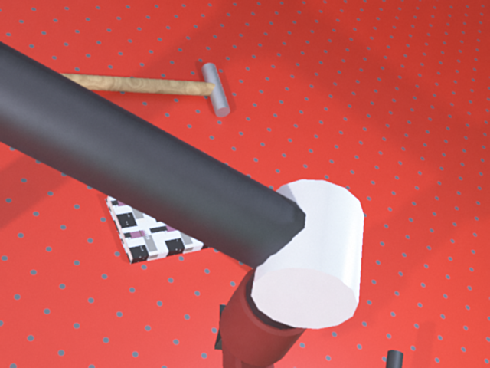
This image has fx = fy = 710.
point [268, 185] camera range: 1.2 m
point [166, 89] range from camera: 1.3 m
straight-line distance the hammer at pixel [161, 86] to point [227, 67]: 0.2 m
